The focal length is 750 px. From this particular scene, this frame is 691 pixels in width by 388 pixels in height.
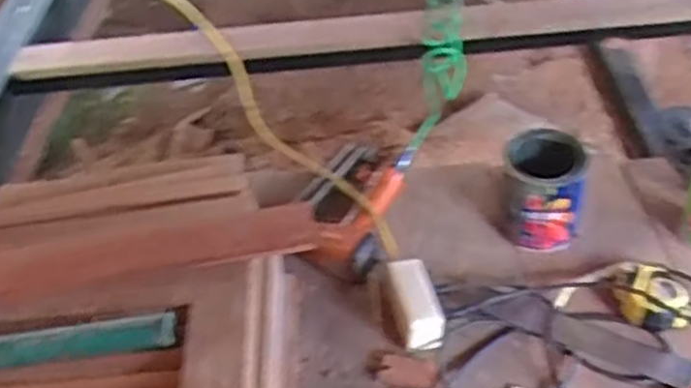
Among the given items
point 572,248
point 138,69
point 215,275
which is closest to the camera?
point 215,275

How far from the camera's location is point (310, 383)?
0.89 meters

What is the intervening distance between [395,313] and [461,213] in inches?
7.50

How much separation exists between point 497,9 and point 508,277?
588 millimetres

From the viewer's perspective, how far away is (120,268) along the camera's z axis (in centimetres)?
79.2

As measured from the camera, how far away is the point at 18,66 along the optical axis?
1.47 meters

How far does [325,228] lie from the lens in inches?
38.83

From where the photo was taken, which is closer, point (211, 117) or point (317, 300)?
point (317, 300)

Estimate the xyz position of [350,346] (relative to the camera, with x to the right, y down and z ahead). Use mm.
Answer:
(6, 185, 905)

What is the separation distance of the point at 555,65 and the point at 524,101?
0.31 meters

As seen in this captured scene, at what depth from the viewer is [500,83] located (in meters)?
2.77

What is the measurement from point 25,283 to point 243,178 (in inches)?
14.64

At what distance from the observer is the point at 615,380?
0.84 metres

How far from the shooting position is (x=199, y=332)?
731 millimetres

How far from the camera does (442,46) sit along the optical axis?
1.33 meters

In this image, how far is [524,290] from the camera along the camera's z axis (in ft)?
3.02

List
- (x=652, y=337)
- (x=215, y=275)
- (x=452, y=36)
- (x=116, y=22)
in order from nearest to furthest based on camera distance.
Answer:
(x=215, y=275) → (x=652, y=337) → (x=452, y=36) → (x=116, y=22)

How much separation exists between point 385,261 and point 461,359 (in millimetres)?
151

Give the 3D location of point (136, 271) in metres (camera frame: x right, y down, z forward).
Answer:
(-0.219, 0.081, 0.789)

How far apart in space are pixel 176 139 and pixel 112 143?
0.692 ft

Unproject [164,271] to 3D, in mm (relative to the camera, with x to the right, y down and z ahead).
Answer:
(-190, 81, 791)

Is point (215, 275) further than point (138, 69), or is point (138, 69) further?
point (138, 69)

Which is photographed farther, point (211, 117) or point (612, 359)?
point (211, 117)
